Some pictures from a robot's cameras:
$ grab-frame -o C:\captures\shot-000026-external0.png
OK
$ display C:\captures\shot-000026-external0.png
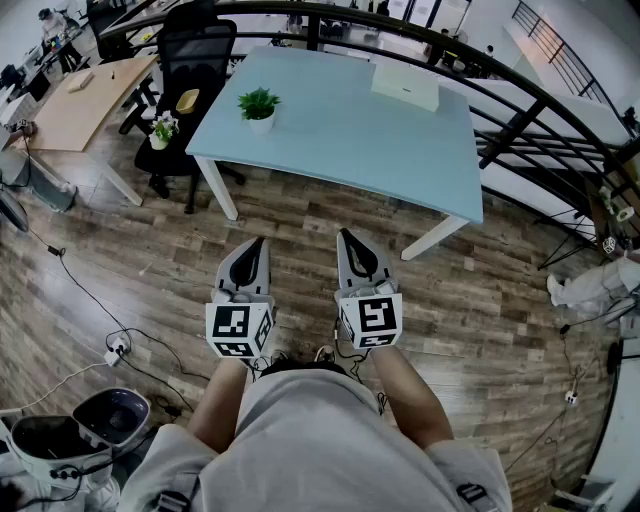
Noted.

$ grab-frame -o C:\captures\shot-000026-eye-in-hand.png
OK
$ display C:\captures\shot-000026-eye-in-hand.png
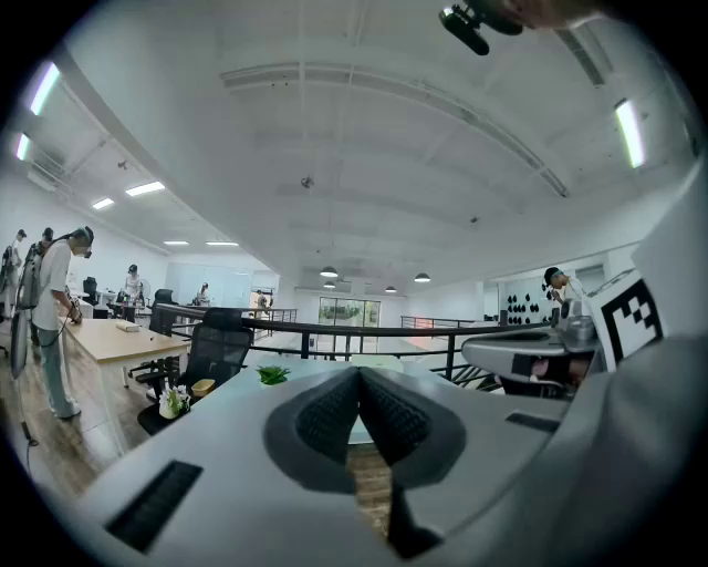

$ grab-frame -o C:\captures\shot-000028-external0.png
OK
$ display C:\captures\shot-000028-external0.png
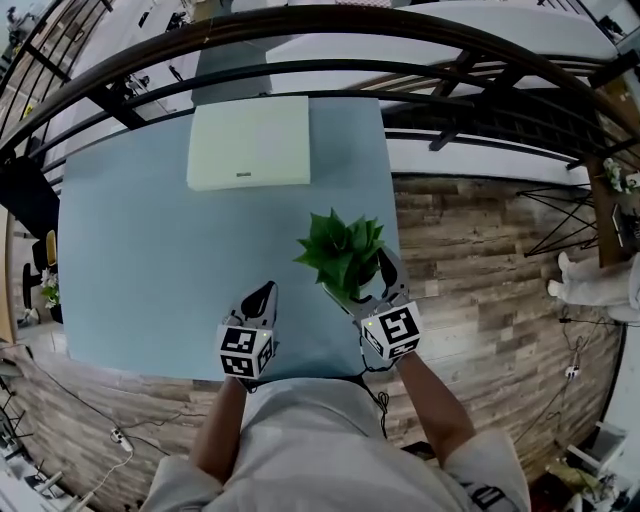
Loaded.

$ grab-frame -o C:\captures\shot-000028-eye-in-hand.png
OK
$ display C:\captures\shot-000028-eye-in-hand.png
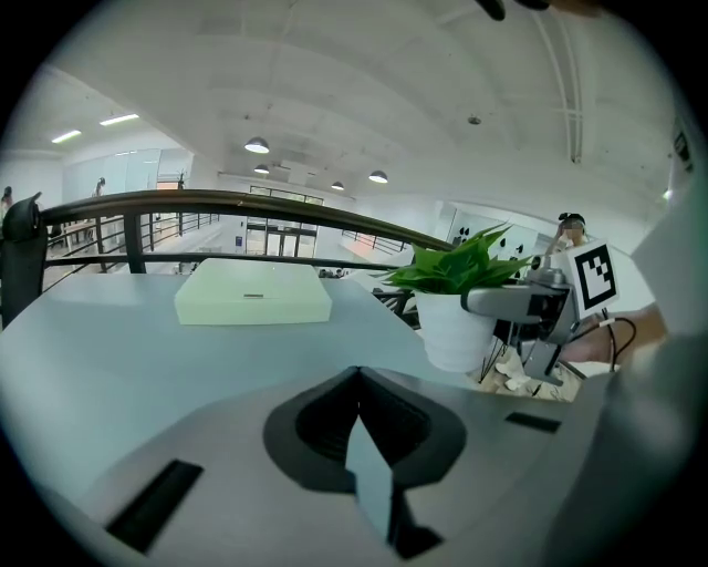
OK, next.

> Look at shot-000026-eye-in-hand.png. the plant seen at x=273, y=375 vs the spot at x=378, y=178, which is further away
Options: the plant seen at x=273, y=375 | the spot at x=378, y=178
the spot at x=378, y=178
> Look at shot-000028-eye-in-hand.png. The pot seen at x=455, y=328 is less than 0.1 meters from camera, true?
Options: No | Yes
No
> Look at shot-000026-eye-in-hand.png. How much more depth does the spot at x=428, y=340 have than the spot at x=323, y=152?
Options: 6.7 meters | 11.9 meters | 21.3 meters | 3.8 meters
3.8 meters
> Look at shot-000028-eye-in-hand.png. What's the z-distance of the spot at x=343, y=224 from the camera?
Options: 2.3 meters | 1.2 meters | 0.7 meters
0.7 meters
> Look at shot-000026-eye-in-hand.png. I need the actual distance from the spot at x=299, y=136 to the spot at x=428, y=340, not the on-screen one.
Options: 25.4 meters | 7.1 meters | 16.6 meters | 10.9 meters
7.1 meters
